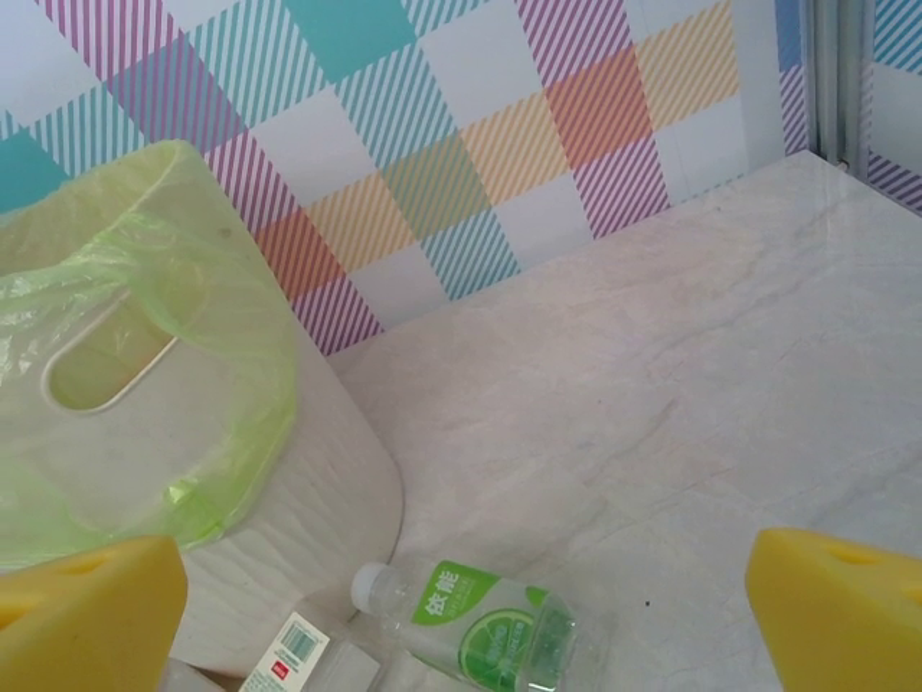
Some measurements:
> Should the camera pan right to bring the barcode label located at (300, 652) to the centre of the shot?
no
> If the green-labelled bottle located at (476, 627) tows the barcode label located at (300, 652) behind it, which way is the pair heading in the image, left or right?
right
